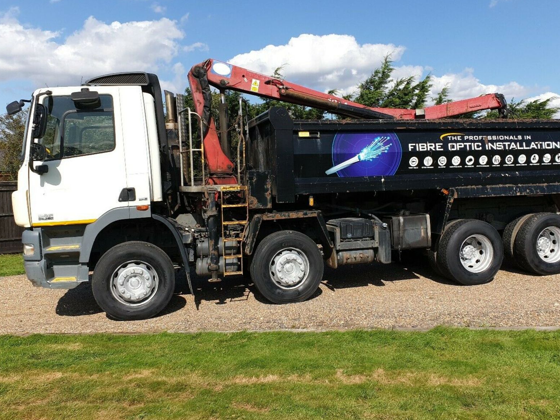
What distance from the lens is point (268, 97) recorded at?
846 centimetres

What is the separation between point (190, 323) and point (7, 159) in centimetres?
1641

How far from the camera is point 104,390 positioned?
428 centimetres

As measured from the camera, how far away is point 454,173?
7.77 metres

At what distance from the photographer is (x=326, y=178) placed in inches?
287

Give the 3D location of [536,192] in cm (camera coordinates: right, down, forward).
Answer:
(425, -30, 804)

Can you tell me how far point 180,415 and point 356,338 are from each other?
222cm

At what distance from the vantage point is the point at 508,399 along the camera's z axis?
3722 millimetres

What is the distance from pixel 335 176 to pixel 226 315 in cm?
253

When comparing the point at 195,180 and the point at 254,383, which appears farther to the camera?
the point at 195,180

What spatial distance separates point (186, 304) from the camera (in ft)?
24.8

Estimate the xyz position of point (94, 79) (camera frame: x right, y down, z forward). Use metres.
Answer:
(-2.60, -1.83, 7.13)

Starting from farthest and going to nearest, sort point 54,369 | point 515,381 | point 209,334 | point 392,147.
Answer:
point 392,147
point 209,334
point 54,369
point 515,381

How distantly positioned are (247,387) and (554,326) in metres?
3.65

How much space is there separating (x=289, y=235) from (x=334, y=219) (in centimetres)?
94

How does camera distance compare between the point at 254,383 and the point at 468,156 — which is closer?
the point at 254,383

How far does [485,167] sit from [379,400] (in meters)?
5.24

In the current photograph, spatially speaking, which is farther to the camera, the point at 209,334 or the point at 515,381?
the point at 209,334

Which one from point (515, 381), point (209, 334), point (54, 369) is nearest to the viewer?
point (515, 381)

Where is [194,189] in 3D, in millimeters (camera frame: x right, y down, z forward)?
(-1234, -301, 7241)

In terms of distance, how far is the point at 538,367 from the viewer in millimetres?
4272

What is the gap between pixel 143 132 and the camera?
22.5ft

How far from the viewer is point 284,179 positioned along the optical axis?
7.08m
